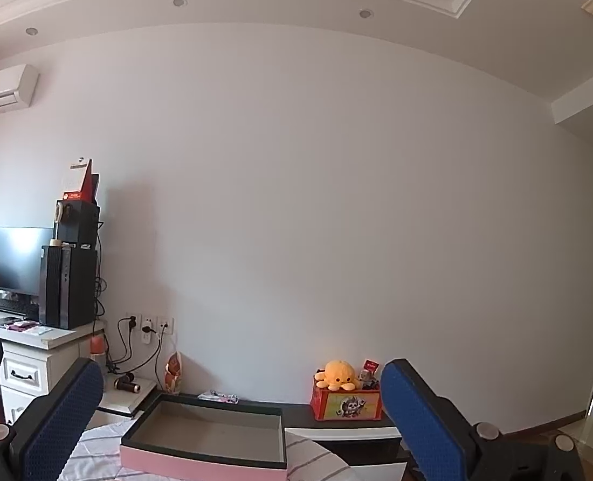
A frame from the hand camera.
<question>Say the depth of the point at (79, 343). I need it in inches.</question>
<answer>46.8 in</answer>
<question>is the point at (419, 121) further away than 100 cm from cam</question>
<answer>Yes</answer>
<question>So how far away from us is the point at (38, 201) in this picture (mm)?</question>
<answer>1500 mm</answer>
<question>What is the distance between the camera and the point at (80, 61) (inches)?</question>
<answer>64.1 in</answer>
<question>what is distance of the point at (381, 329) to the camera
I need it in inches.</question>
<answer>65.7 in</answer>
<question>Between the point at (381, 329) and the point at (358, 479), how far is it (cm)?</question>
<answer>123.3 cm</answer>
